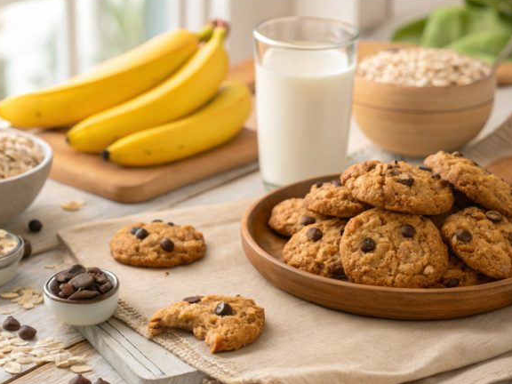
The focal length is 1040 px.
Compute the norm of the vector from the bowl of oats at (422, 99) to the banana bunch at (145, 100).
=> 24.5 cm
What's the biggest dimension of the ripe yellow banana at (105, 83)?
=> 20.3 cm
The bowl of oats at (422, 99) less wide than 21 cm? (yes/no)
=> yes
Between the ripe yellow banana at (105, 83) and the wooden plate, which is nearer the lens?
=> the wooden plate
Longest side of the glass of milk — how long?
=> 13.5 cm
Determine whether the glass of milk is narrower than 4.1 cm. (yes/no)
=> no
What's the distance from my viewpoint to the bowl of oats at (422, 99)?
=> 90.6 cm
